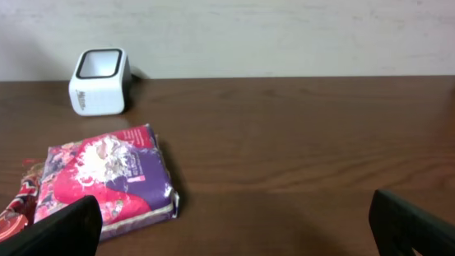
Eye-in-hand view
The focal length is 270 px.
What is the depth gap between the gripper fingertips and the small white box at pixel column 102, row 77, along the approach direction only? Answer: 37 centimetres more.
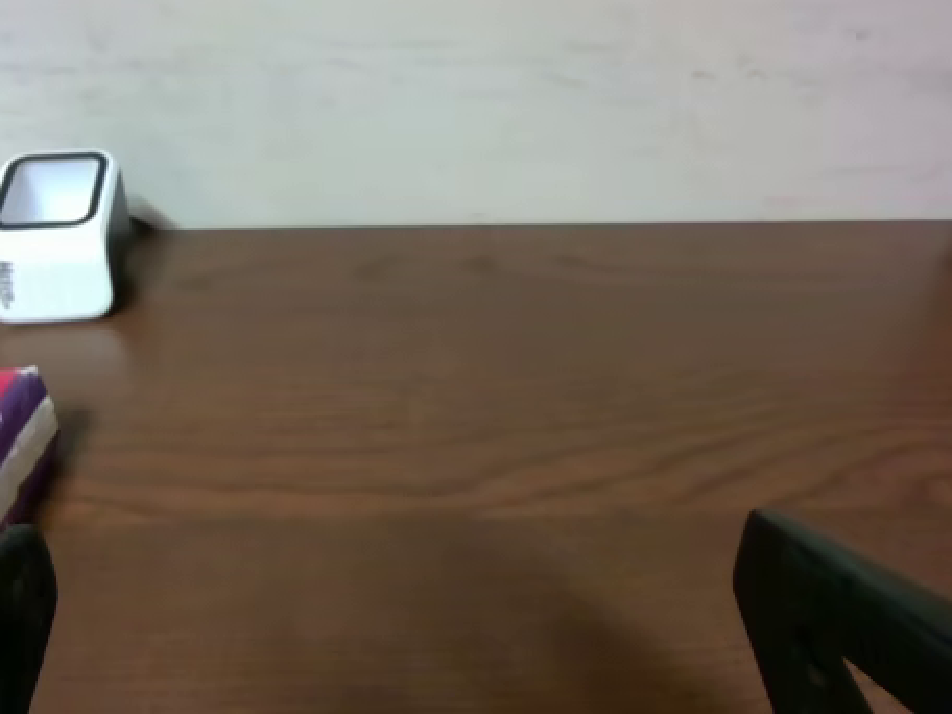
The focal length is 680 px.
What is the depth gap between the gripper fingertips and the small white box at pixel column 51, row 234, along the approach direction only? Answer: 36 centimetres more.
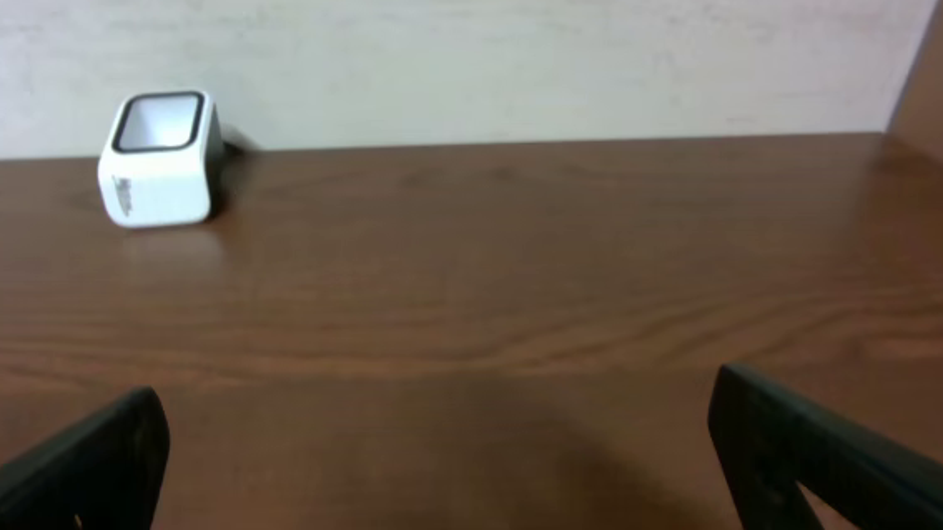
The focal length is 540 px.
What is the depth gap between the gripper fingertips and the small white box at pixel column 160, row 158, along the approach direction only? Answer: 36 centimetres more.
